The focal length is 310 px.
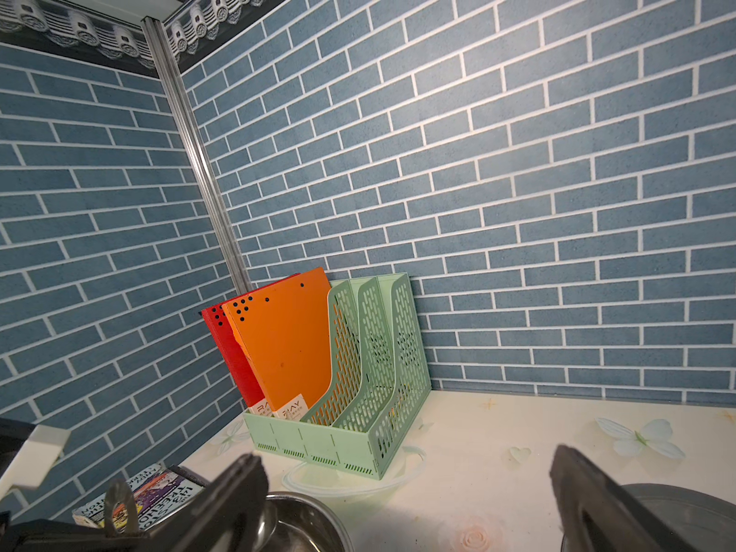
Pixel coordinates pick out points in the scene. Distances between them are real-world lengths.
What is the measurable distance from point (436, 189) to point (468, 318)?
26.6 cm

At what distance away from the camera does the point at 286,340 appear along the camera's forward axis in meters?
0.688

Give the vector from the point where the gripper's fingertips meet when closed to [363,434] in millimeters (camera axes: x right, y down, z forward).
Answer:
(-15, 196, 425)

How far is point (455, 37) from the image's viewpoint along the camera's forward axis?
523mm

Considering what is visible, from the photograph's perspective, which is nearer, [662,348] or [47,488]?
[662,348]

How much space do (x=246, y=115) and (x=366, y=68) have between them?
1.157ft

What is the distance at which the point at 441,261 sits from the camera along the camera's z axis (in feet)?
2.147

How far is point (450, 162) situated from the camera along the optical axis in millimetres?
584

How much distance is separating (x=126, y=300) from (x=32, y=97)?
1.279ft

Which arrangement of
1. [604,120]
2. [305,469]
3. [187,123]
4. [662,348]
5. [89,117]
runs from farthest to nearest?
1. [187,123]
2. [89,117]
3. [305,469]
4. [662,348]
5. [604,120]

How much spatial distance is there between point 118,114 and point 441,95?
73.2cm

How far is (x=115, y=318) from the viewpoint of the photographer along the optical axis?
2.418 feet

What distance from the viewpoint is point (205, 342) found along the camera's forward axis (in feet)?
2.878

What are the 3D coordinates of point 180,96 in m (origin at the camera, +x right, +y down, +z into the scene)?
(-0.480, -0.434, 0.877)

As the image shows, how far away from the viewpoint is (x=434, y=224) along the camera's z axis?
0.637 m

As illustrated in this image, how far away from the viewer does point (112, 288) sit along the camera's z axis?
739 mm

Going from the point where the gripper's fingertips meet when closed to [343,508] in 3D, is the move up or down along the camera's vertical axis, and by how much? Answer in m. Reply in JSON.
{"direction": "down", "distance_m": 0.298}

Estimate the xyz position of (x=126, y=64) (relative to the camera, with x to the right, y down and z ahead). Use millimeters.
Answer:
(-554, -457, 799)

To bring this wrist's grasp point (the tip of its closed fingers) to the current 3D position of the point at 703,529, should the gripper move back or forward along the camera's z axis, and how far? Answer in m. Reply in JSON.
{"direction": "forward", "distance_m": 0.219}

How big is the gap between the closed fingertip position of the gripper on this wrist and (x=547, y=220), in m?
0.551

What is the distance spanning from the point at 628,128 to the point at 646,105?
0.105ft

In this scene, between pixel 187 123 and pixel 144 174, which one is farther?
pixel 187 123

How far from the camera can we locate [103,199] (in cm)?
74.6

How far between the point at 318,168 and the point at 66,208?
0.503m

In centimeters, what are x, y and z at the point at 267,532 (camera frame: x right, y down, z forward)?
(-11.5, 27.9, 36.6)

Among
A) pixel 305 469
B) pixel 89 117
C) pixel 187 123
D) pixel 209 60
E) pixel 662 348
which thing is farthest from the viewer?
pixel 187 123

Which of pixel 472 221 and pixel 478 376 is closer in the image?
pixel 472 221
